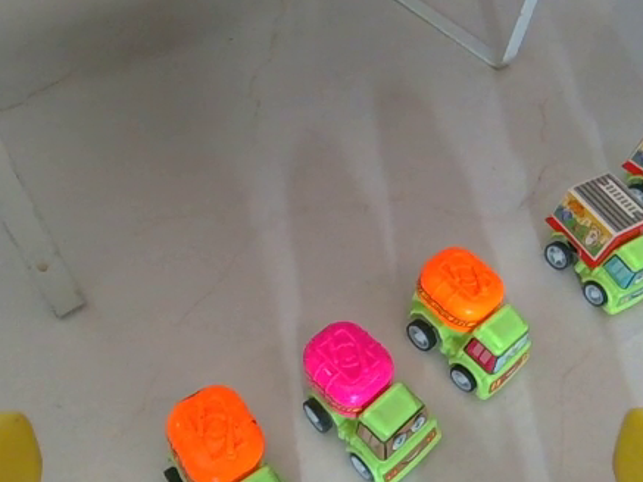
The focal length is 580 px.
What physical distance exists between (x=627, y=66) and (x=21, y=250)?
0.36m

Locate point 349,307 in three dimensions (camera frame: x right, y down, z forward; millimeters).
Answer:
(12, 28, 244)

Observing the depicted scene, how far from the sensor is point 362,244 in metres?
0.26

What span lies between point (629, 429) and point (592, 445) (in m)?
0.14

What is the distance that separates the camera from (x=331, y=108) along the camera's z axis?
12.61 inches

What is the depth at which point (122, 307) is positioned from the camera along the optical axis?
9.27 inches

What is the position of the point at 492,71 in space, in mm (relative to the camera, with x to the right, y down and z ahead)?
(105, -104, 353)

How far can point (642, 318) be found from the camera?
0.829ft

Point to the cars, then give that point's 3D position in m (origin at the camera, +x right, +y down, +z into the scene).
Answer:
(470, 315), at (0.053, 0.026, 0.208)

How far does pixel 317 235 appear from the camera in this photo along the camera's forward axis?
26.5cm

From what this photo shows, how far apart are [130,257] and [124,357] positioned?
1.86 inches

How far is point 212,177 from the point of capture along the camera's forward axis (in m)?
0.28

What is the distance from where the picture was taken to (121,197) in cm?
27.0

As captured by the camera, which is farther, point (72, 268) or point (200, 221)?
point (200, 221)

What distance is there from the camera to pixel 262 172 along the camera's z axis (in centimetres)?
28.7

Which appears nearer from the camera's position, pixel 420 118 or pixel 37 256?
pixel 37 256

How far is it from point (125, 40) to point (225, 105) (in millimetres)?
85
